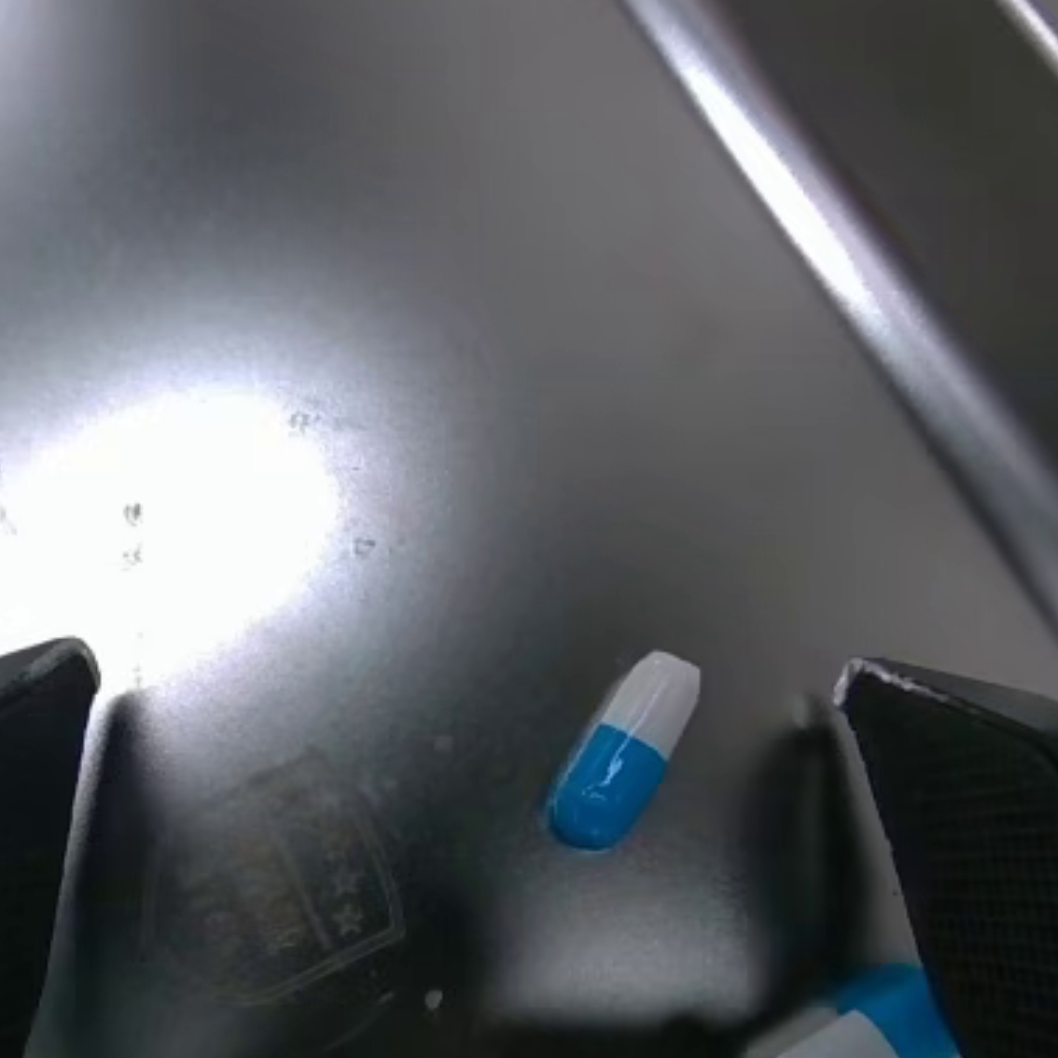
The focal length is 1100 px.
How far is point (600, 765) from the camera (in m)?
0.10
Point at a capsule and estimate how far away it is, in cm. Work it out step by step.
Pixel: (617, 771)
Endpoints: (572, 843), (679, 660)
Apparent span = √((679 - 572)² + (843 - 660)²) = 212 px
Actual span ≈ 2.2 cm
Depth = focal length × actual span / apparent span = 1100 × 2.2 / 212 = 11.4 cm
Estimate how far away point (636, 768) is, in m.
0.10
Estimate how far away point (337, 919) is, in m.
0.10
